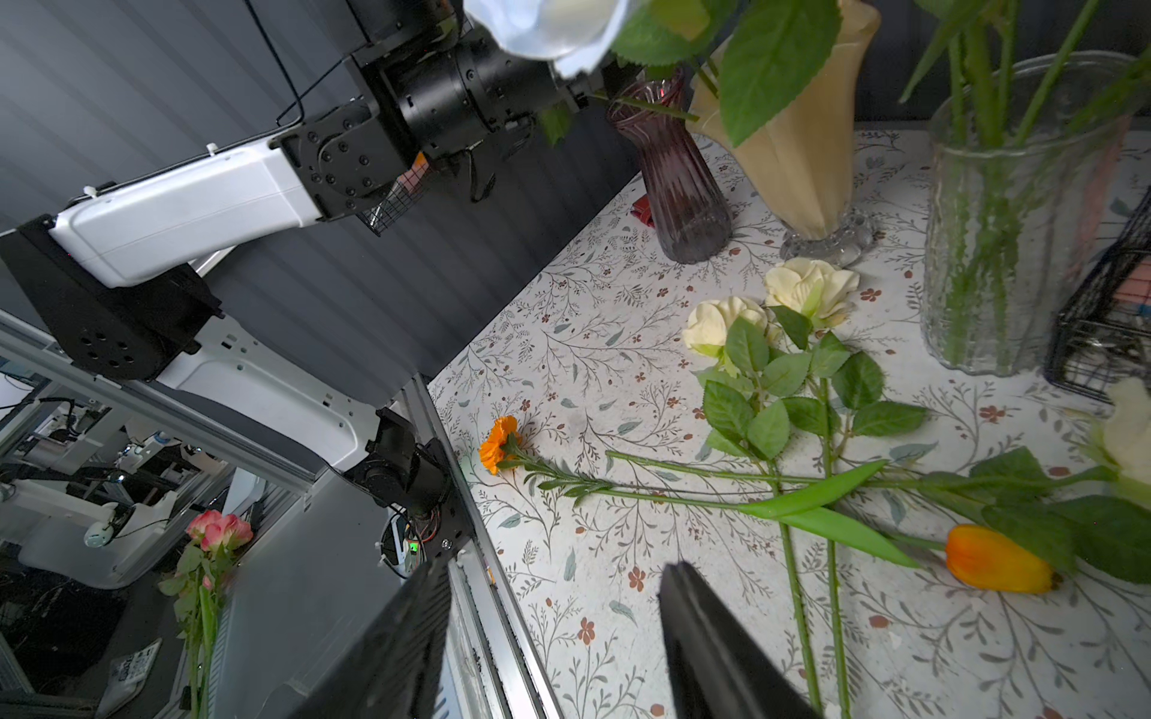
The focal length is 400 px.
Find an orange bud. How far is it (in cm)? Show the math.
Location: (997, 559)
Edge pixels: (991, 590), (1008, 538)
Apparent size = √((1008 − 991)² + (590 − 538)²) = 55 px
Actual size ≈ 3.1 cm
Depth = focal length × actual size ÷ apparent size = 400 × 3.1 ÷ 55 = 22.5 cm
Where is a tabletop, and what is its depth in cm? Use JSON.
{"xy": [560, 350], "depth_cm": 62.5}
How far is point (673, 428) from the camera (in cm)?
44.3
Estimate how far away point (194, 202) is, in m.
0.29
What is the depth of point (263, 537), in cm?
78.6
